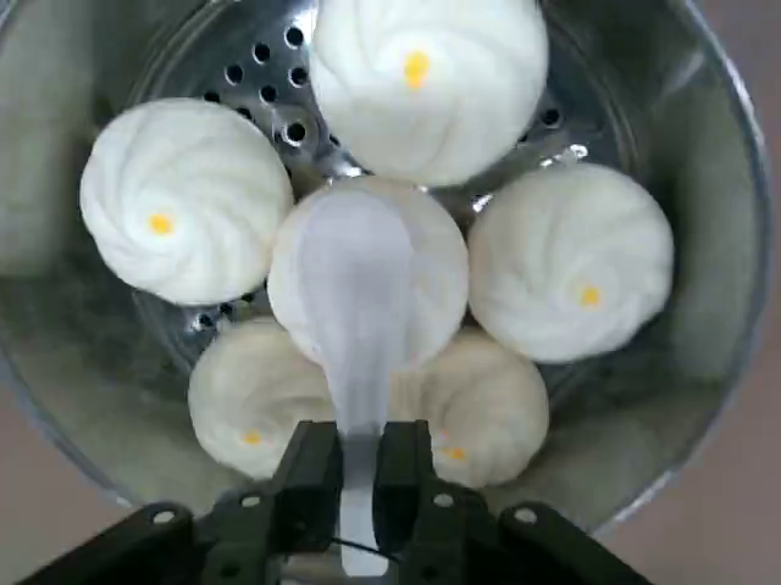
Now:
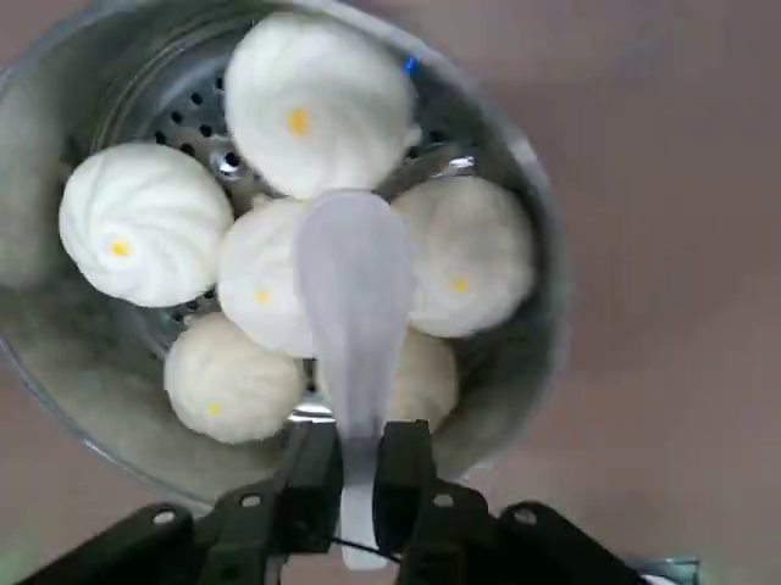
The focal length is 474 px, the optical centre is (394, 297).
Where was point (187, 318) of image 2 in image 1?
[220, 324]
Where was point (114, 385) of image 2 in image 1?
[124, 400]
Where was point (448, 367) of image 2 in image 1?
[538, 400]
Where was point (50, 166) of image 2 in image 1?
[74, 121]
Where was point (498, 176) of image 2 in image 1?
[624, 168]
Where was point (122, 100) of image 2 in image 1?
[170, 48]
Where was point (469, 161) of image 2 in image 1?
[586, 151]
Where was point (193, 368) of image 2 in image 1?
[227, 385]
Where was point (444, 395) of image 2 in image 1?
[534, 434]
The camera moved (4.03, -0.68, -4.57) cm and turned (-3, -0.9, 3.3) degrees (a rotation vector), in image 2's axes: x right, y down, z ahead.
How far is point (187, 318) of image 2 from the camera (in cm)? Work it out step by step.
In image 1: (220, 324)
Lens distortion: small
Corrected for the turn = (220, 324) rotated by (3, 0.9, -3.3) degrees = (230, 309)
Disparity in x = 230 - 187 = 43 px
Pixels from centre = 230 - 394 = -164 px
Depth = (focal length * move right - pixels from centre * move ahead) / disparity = (474 * 4.03 - (-164) * (-4.57)) / 43 = (1910.22 - 749.48) / 43 = 1160.74 / 43 = 27.0 cm
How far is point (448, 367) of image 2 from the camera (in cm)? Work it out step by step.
In image 1: (538, 400)
Lens distortion: small
Corrected for the turn = (538, 400) rotated by (3, 0.9, -3.3) degrees = (550, 366)
Disparity in x = 550 - 448 = 102 px
Pixels from centre = 550 - 394 = 156 px
Depth = (focal length * move right - pixels from centre * move ahead) / disparity = (474 * 4.03 - 156 * (-4.57)) / 102 = (1910.22 - (-712.92)) / 102 = 2623.14 / 102 = 25.7 cm
